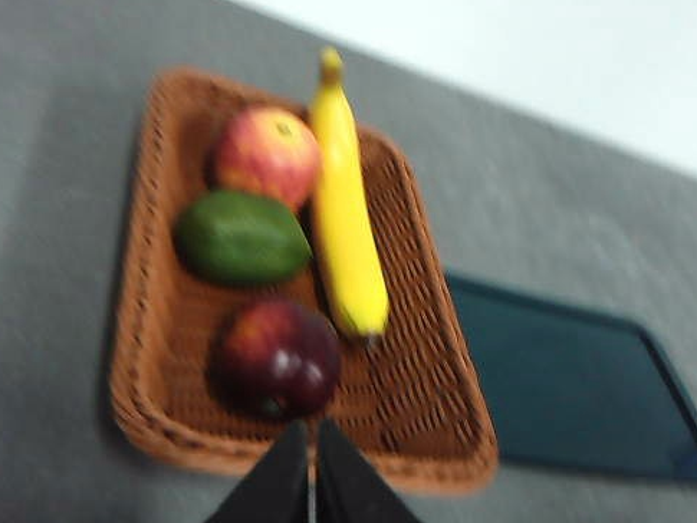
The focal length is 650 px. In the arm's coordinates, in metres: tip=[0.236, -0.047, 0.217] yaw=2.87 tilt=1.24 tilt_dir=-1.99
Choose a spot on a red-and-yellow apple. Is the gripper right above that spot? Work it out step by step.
Red-and-yellow apple: at (266, 155)
Where the gripper would land: below the picture
Gap right in the picture ≈ 0.015 m
Gap up in the picture ≈ 0.279 m
Picture right, in the arm's axes = (cos(yaw), sin(yaw)) = (cos(2.87), sin(2.87)) = (-0.963, 0.268)
Picture up, in the arm's axes = (-sin(yaw), cos(yaw)) = (-0.268, -0.963)
Move = gap right × picture right + gap up × picture up = 0.015 × (-0.963, 0.268) + 0.279 × (-0.268, -0.963) = (-0.089, -0.265) m
New position = tip + move = (0.236, -0.047) + (-0.089, -0.265) = (0.147, -0.312) m
Length of the move = √((-0.089)² + (-0.265)²) = 0.280 m
Lined up (within 0.02 m)? 0.280 ≥ 0.02, so no
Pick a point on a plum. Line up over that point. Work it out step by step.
Plum: at (278, 358)
Where the gripper would land: below the picture
Gap right in the picture ≈ 0.037 m
Gap up in the picture ≈ 0.140 m
Picture right, in the arm's axes = (cos(yaw), sin(yaw)) = (cos(2.87), sin(2.87)) = (-0.963, 0.268)
Picture up, in the arm's axes = (-sin(yaw), cos(yaw)) = (-0.268, -0.963)
Move = gap right × picture right + gap up × picture up = 0.037 × (-0.963, 0.268) + 0.140 × (-0.268, -0.963) = (-0.073, -0.125) m
New position = tip + move = (0.236, -0.047) + (-0.073, -0.125) = (0.163, -0.172) m
Length of the move = √((-0.073)² + (-0.125)²) = 0.145 m
Lined up before the move (within 0.02 m)? 0.145 ≥ 0.02, so no
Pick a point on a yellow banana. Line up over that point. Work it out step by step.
Yellow banana: at (345, 204)
Where the gripper would land: below the picture
Gap right in the picture ≈ 0.076 m
Gap up in the picture ≈ 0.284 m
Picture right, in the arm's axes = (cos(yaw), sin(yaw)) = (cos(2.87), sin(2.87)) = (-0.963, 0.268)
Picture up, in the arm's axes = (-sin(yaw), cos(yaw)) = (-0.268, -0.963)
Move = gap right × picture right + gap up × picture up = 0.076 × (-0.963, 0.268) + 0.284 × (-0.268, -0.963) = (-0.149, -0.253) m
New position = tip + move = (0.236, -0.047) + (-0.149, -0.253) = (0.087, -0.300) m
Length of the move = √((-0.149)² + (-0.253)²) = 0.294 m
Lined up before the move (within 0.02 m)? 0.294 ≥ 0.02, so no
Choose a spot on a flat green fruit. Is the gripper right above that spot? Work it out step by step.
Flat green fruit: at (245, 239)
Where the gripper would land: below the picture
Gap right in the picture ≈ 0.013 m
Gap up in the picture ≈ 0.218 m
Picture right, in the arm's axes = (cos(yaw), sin(yaw)) = (cos(2.87), sin(2.87)) = (-0.963, 0.268)
Picture up, in the arm's axes = (-sin(yaw), cos(yaw)) = (-0.268, -0.963)
Move = gap right × picture right + gap up × picture up = 0.013 × (-0.963, 0.268) + 0.218 × (-0.268, -0.963) = (-0.071, -0.206) m
New position = tip + move = (0.236, -0.047) + (-0.071, -0.206) = (0.165, -0.253) m
Length of the move = √((-0.071)² + (-0.206)²) = 0.218 m
Lined up (within 0.02 m)? 0.218 ≥ 0.02, so no
